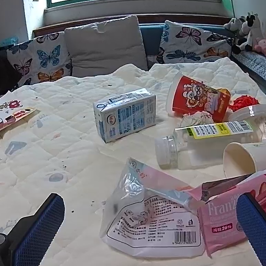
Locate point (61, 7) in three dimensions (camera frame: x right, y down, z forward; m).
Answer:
(-0.830, -1.420, 2.018)

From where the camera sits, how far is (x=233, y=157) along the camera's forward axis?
0.925 ft

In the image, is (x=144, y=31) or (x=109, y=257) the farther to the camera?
(x=144, y=31)

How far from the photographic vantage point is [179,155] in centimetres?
33.2

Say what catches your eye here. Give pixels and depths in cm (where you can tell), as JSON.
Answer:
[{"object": "clear printed wrapper", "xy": [149, 221]}, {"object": "white paper cup", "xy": [256, 156], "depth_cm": 22.5}, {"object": "clear plastic bottle", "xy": [204, 138]}, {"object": "blue-and-white carton", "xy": [125, 116], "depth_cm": 36.3}, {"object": "pink snack packet", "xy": [221, 217], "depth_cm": 18.9}, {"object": "red printed cup", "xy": [196, 100], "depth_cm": 38.3}]

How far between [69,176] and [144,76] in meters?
0.42

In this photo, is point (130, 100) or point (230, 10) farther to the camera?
point (230, 10)

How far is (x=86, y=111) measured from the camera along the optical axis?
18.85 inches

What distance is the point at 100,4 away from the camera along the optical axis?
6.676 feet

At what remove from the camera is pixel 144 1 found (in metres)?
2.03

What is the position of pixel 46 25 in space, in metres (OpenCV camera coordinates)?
(-1.004, -1.215, 2.060)

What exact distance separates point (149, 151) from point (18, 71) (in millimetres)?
1650

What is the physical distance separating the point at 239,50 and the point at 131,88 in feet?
4.63

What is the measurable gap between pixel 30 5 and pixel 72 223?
2156 mm

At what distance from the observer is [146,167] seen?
0.805ft

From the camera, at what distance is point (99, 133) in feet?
1.27

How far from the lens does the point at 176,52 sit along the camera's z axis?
1554 mm

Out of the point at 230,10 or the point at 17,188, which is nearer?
the point at 17,188
